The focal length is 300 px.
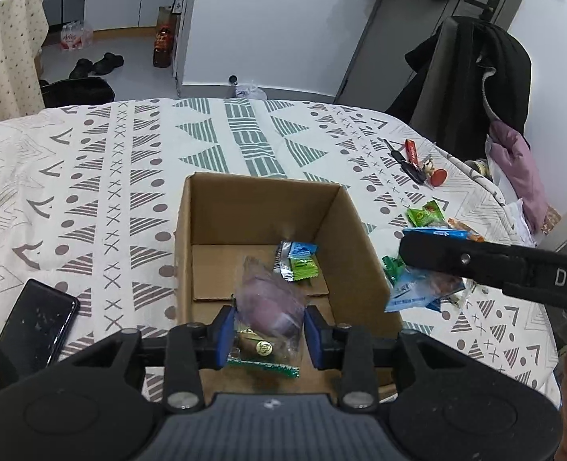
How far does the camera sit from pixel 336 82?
1.622m

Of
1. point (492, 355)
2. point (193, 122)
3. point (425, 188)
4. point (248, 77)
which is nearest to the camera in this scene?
point (492, 355)

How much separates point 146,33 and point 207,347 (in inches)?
105.62

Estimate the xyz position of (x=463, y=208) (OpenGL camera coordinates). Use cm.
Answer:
(36.8, 4.7, -53.1)

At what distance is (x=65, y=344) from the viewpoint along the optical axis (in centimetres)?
20.9

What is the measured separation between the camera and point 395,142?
2.032 feet

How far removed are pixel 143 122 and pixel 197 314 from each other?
14.04 inches

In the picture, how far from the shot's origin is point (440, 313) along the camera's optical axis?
1.154 ft

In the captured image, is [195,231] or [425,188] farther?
[425,188]

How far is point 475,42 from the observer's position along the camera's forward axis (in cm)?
57.5

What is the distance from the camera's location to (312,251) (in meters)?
0.321

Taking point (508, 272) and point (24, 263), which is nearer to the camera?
point (508, 272)

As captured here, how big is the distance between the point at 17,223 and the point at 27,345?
154mm

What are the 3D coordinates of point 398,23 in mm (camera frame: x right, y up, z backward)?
(585, 1033, -1150)

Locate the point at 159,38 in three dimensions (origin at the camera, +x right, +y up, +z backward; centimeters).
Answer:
(-71.7, 114.5, -139.7)

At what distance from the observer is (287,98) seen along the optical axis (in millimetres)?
1592

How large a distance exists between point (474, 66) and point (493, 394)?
2.998ft

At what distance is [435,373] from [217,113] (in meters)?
0.545

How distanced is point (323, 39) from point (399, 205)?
1.325m

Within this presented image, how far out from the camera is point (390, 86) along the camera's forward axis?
1299 mm

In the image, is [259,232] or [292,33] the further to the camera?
[292,33]

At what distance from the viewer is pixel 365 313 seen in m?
0.250

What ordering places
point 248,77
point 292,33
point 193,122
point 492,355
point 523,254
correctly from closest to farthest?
point 523,254
point 492,355
point 193,122
point 292,33
point 248,77
